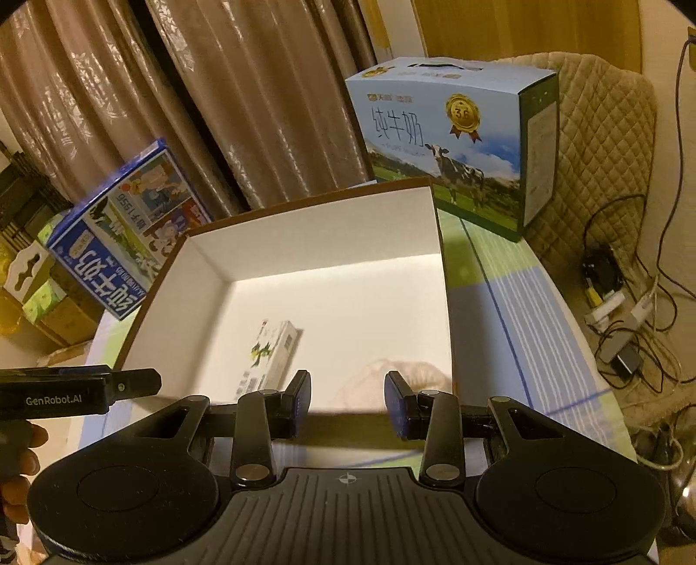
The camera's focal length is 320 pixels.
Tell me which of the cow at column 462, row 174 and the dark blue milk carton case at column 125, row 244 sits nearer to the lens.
cow
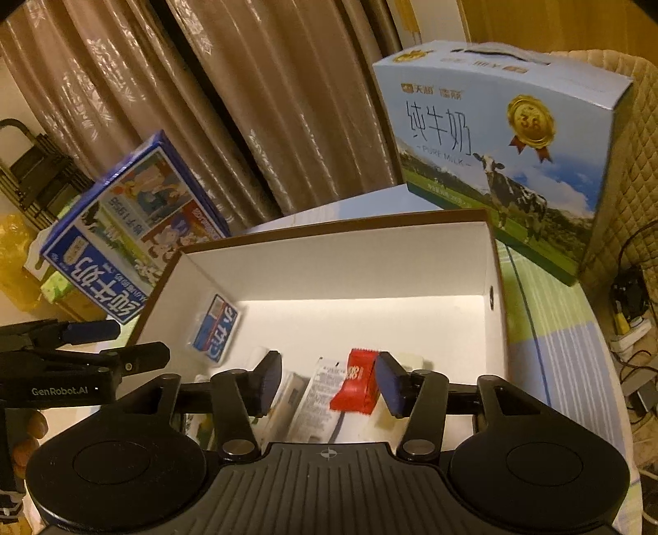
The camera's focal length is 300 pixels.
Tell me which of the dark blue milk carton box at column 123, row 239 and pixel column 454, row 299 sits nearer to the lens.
pixel column 454, row 299
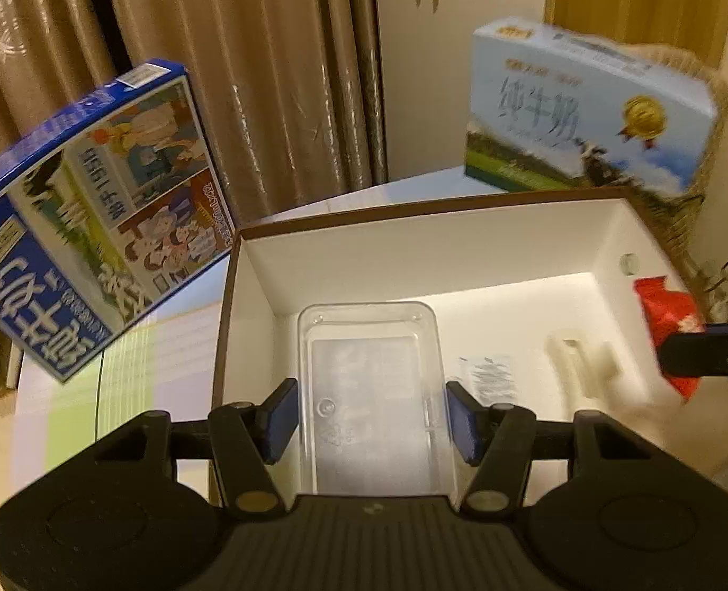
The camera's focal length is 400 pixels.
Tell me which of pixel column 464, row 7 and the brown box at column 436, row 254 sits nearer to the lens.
brown box at column 436, row 254
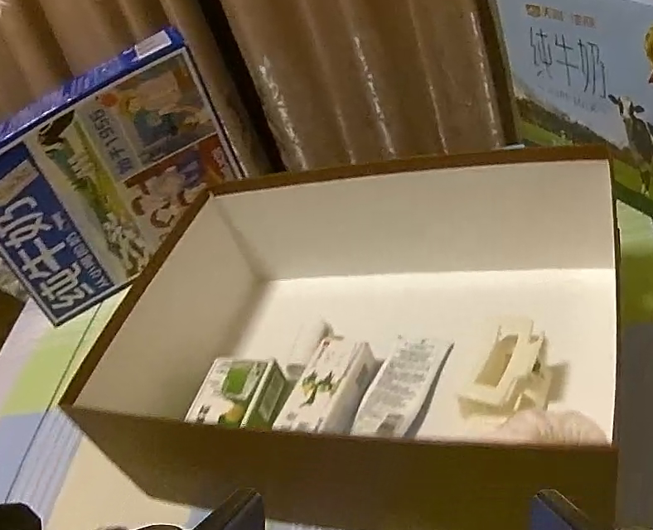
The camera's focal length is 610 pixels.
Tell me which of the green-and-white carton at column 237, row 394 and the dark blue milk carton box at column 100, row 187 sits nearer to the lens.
green-and-white carton
